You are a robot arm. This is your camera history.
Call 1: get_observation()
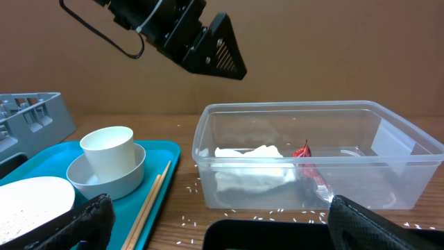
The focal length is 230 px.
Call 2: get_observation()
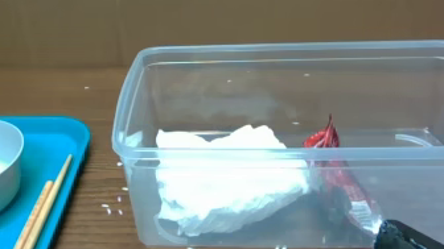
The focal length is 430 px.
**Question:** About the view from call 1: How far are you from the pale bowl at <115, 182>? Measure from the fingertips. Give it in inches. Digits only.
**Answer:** 11.1

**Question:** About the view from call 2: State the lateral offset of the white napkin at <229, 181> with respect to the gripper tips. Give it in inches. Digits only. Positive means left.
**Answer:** -1.7

